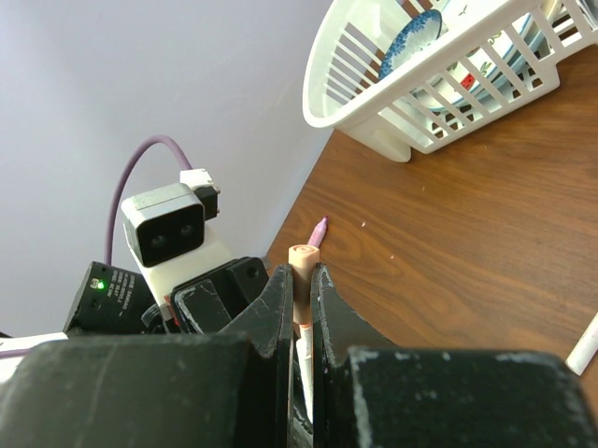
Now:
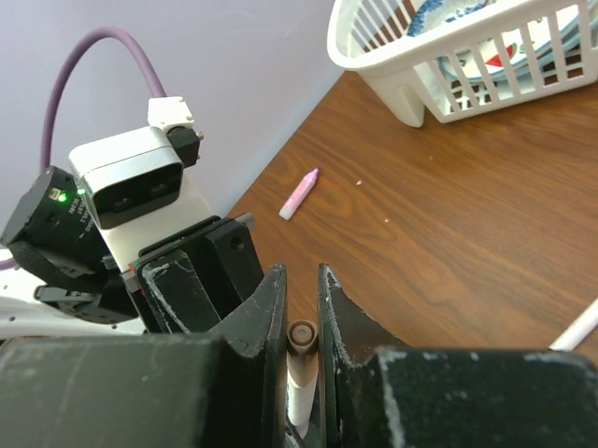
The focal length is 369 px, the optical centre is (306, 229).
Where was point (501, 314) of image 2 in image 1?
[511, 335]
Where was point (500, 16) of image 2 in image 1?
[435, 57]
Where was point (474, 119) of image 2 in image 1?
[455, 144]
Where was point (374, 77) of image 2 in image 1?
[349, 128]
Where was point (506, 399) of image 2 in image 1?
on the gripper
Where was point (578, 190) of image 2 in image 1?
[565, 195]
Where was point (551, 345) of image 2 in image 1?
[566, 362]
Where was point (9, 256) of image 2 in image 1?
hidden
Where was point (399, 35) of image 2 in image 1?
[377, 81]
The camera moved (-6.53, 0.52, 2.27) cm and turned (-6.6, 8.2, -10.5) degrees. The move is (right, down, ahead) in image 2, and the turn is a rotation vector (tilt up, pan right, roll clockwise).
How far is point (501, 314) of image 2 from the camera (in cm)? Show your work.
Same point in image 1: (511, 335)
Lens distortion: small
With the camera's turn undone = (511, 335) rotated by (6.6, -8.2, 10.5) degrees = (426, 313)
Parallax in x = 426 − 501 = -75 px
Pixels from centre = 426 − 306 = 120 px
Depth = (focal length × move right − pixels from centre × move ahead) ÷ parallax = (369 × (-6.53) − 120 × 2.27) ÷ (-75) = (-2409.57 − 272.4) ÷ (-75) = -2681.97 ÷ (-75) = 35.8 cm
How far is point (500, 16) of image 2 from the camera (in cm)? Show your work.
Same point in image 1: (435, 57)
Lens distortion: small
With the camera's turn undone = (435, 57) rotated by (6.6, -8.2, 10.5) degrees = (417, 34)
Parallax in x = 417 − 500 = -83 px
Pixels from centre = 417 − 306 = 111 px
Depth = (focal length × move right − pixels from centre × move ahead) ÷ parallax = (369 × (-6.53) − 111 × 2.27) ÷ (-83) = (-2409.57 − 251.97) ÷ (-83) = -2661.54 ÷ (-83) = 32.1 cm
